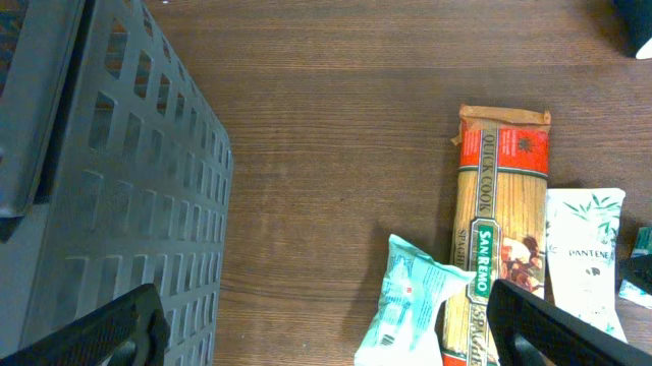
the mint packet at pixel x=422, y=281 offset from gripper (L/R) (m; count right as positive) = 0.088
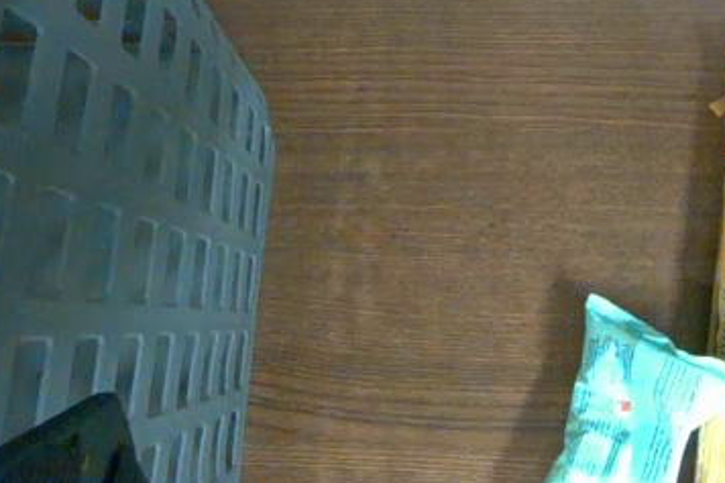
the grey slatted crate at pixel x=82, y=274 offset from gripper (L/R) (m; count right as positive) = -0.104
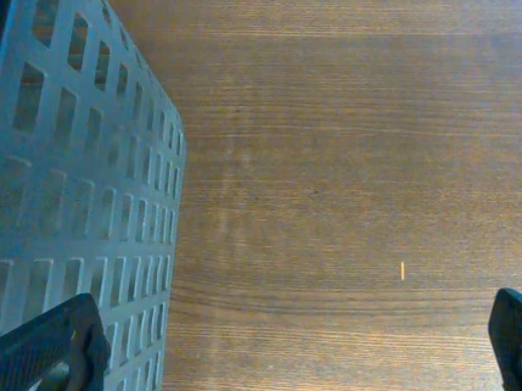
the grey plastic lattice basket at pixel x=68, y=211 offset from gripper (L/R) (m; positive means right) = -0.101
